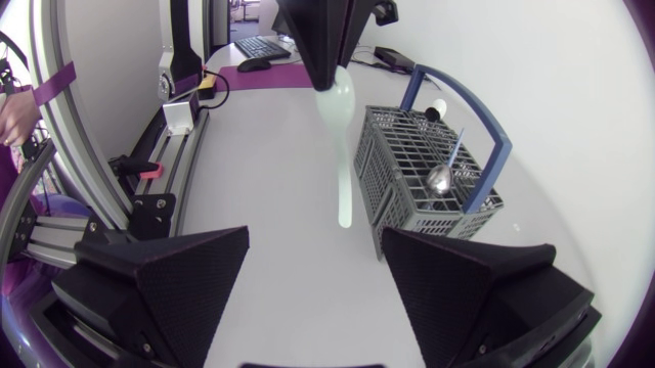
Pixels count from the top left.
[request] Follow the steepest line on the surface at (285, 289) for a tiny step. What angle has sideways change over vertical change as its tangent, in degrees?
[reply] 90 deg.
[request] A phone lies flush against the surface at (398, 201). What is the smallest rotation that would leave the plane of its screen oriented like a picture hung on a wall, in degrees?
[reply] 5 deg.
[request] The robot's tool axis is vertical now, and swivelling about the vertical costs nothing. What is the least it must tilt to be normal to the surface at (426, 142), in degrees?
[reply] 3 deg.
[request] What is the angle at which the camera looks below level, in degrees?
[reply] 45 deg.
